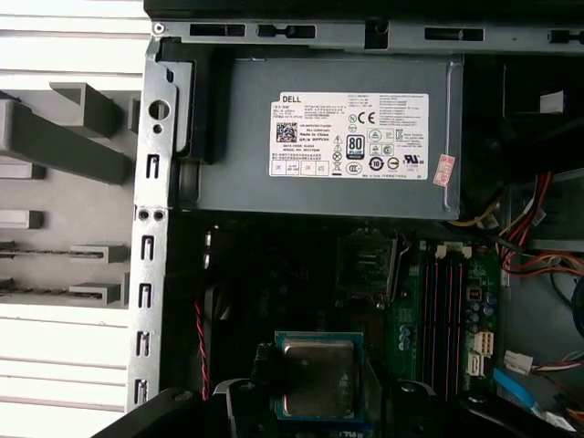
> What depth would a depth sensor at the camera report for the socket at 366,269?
0.312 m
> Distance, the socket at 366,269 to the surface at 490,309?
0.108 m
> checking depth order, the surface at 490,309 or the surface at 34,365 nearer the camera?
The surface at 490,309
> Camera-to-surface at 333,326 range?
0.313 m
